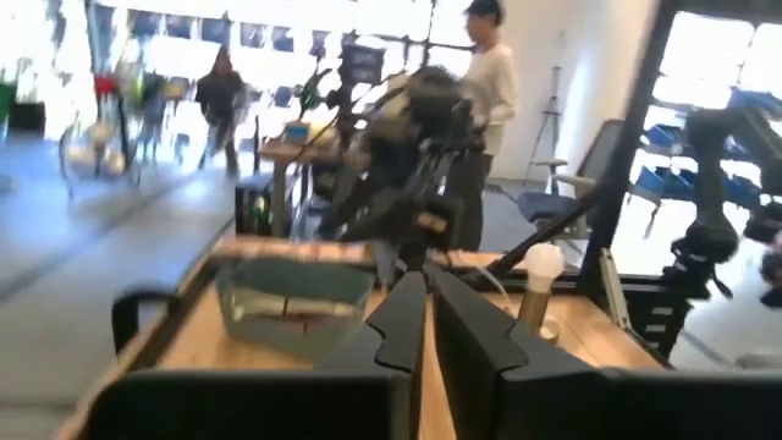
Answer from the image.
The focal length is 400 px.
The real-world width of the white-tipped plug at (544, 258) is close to 6 centimeters.
